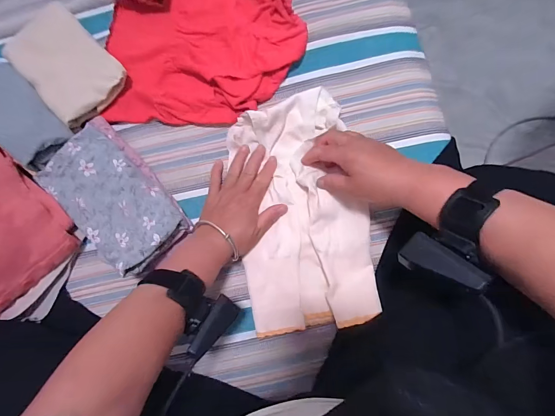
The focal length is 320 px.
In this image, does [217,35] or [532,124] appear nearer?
[217,35]

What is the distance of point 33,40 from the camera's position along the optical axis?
45.9cm

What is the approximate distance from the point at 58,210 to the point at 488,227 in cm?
48.3

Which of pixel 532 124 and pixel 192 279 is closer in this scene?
pixel 192 279

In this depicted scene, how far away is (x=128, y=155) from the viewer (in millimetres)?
428

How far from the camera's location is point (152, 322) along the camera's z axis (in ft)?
0.882

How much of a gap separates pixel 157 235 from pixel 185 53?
0.280 meters

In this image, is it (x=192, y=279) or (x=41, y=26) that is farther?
(x=41, y=26)

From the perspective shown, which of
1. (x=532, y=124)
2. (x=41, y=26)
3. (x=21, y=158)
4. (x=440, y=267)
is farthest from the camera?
(x=532, y=124)

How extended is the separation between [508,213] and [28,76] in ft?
2.008

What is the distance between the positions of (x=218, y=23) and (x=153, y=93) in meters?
0.148

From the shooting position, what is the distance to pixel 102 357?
23.0 centimetres

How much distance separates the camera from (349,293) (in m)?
0.408

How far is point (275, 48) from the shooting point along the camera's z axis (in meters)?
0.458

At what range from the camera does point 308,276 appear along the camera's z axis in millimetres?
420

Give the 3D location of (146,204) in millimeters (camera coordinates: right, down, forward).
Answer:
(-171, -5, 400)

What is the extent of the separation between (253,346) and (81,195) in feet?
1.012

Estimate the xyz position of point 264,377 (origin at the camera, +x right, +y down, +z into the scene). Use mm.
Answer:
(-20, 233, 429)

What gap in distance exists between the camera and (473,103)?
0.960 m

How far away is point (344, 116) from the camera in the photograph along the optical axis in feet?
1.542

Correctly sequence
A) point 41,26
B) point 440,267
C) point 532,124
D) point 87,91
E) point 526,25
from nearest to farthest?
point 440,267
point 87,91
point 41,26
point 532,124
point 526,25

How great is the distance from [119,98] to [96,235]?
8.04 inches

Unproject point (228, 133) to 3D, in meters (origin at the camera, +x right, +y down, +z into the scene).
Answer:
(-0.071, -0.106, 0.451)
